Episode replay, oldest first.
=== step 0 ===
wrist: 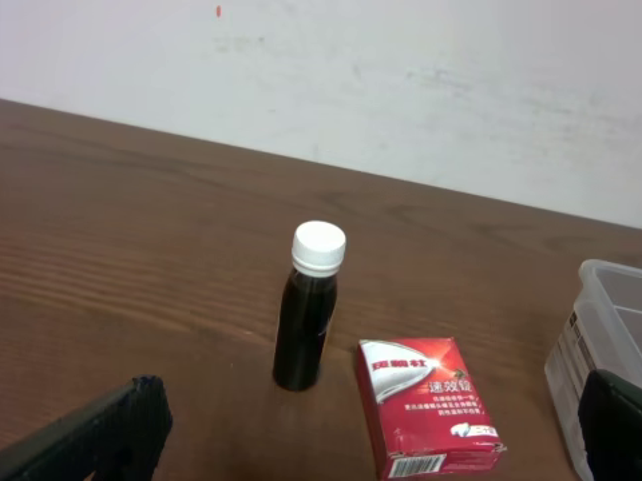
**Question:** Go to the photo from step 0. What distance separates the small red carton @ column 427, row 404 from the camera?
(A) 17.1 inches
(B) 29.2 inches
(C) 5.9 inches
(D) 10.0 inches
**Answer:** D

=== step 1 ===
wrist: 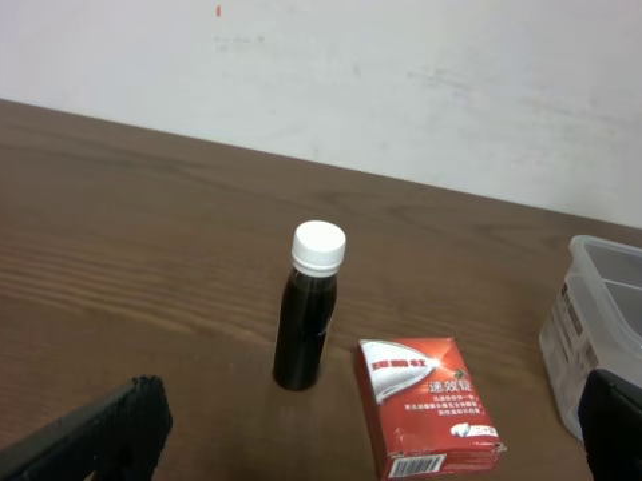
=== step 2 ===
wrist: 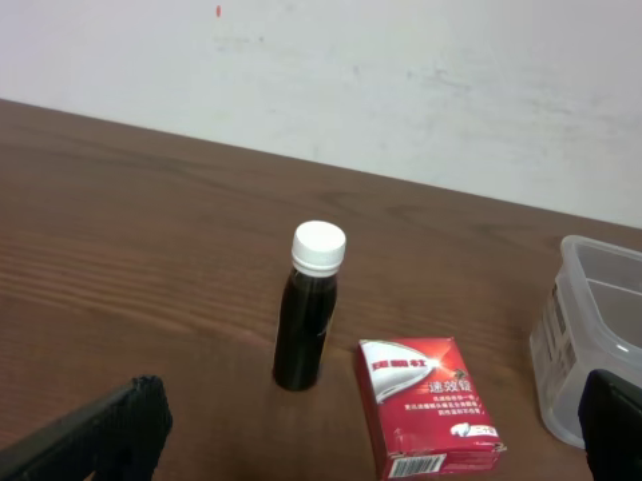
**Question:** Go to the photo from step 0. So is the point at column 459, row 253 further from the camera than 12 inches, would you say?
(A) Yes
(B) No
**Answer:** A

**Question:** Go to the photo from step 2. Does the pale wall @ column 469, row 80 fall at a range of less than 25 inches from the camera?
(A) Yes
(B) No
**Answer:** A

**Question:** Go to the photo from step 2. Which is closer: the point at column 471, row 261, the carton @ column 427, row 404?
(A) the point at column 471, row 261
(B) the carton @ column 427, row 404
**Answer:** B

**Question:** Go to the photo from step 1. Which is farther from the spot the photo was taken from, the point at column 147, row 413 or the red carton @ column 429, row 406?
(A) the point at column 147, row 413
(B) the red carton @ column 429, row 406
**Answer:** B

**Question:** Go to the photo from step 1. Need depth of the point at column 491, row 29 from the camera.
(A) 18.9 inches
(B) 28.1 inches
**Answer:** A

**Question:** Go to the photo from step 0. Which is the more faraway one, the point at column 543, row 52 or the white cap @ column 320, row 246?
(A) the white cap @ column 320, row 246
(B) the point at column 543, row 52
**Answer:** B

